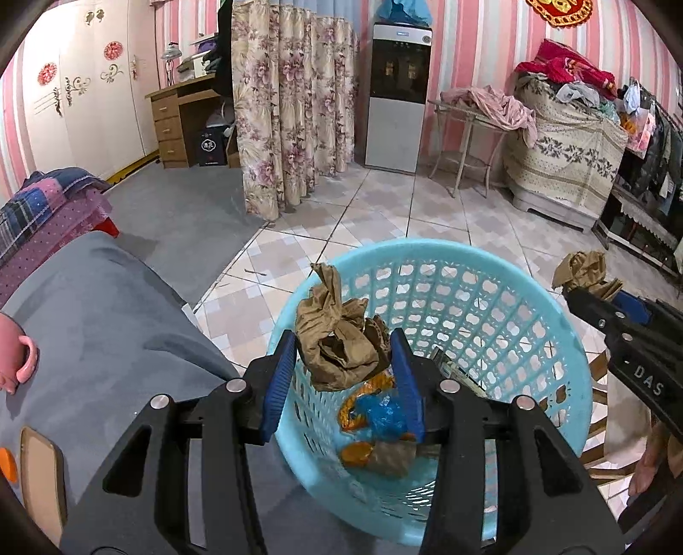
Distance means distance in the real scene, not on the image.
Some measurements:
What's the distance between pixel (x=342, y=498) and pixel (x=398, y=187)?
1.557 meters.
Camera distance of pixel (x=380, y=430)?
0.274 meters.
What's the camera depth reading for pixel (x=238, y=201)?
1.318 meters.
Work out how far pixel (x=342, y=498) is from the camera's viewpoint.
0.092 meters.
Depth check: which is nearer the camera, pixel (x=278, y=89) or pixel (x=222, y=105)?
Pixel (x=278, y=89).
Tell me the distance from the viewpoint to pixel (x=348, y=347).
0.102 meters.
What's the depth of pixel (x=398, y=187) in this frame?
1.486 meters.
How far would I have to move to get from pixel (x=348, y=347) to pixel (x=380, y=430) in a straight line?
0.239 meters.
